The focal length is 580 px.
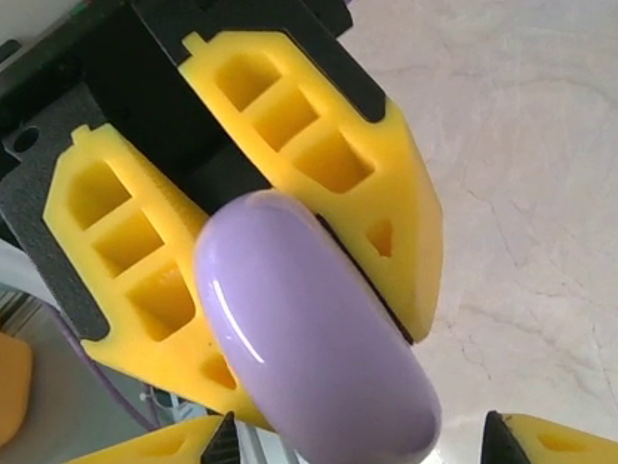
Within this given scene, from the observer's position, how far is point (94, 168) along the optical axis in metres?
0.108

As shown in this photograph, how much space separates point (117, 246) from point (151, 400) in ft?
1.833

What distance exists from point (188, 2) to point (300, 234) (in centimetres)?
5.8

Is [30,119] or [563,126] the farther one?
[563,126]

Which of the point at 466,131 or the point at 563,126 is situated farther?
the point at 466,131

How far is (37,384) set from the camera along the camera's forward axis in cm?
76.8

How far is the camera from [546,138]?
443 millimetres

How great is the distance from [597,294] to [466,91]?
0.230 metres

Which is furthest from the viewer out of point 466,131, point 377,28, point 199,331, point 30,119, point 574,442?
point 377,28

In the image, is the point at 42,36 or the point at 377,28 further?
the point at 377,28

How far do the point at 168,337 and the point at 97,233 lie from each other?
0.022m

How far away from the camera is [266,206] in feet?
0.277

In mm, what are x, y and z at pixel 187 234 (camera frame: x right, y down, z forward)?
(-20, 0, 101)

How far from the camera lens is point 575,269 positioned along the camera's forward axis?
0.386 metres

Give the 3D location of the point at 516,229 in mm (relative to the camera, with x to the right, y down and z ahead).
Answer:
(156, -2, 429)

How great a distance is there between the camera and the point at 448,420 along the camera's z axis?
401mm

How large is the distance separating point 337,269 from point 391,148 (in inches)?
1.00

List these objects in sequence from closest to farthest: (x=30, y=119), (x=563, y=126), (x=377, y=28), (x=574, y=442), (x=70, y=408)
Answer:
(x=574, y=442)
(x=30, y=119)
(x=563, y=126)
(x=377, y=28)
(x=70, y=408)

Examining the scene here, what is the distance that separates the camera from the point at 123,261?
10.6cm

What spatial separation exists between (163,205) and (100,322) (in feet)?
0.073

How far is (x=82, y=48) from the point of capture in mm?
119

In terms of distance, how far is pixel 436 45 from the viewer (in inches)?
22.42

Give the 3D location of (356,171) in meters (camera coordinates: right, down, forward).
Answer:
(0.008, -0.011, 0.103)
